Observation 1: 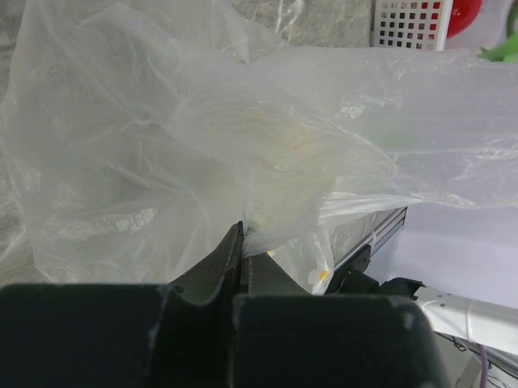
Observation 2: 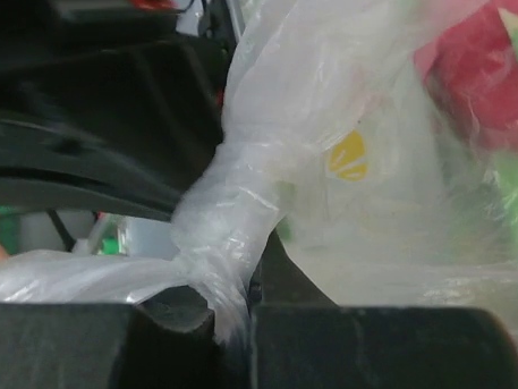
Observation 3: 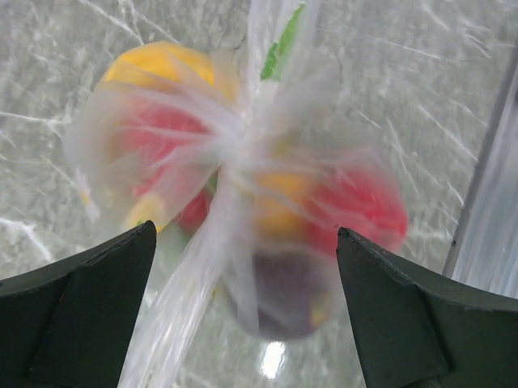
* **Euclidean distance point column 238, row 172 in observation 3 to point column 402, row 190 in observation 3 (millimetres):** 221
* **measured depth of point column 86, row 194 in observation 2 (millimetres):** 145
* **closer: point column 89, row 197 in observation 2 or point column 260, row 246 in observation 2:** point column 260, row 246 in observation 2
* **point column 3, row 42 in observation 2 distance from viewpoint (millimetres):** 117
